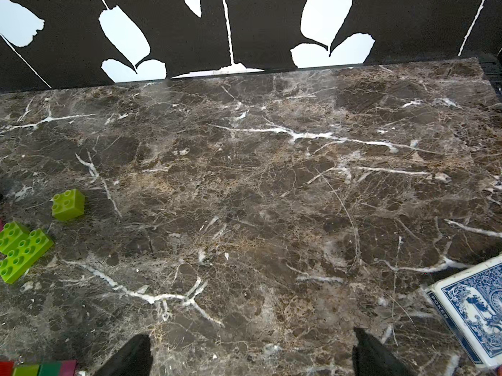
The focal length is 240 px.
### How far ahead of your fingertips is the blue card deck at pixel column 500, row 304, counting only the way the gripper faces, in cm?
Around 9.3 centimetres.

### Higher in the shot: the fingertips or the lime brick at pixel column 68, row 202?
The lime brick at pixel column 68, row 202.

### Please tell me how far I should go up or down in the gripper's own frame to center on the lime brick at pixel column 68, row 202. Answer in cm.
5.9 centimetres down.

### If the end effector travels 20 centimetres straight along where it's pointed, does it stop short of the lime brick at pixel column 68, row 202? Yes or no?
Yes.

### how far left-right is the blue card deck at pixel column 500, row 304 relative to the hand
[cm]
21.8 centimetres right.

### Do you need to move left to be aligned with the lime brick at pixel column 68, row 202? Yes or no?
Yes.

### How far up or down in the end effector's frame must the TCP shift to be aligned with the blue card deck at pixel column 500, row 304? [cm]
8.0 centimetres down.

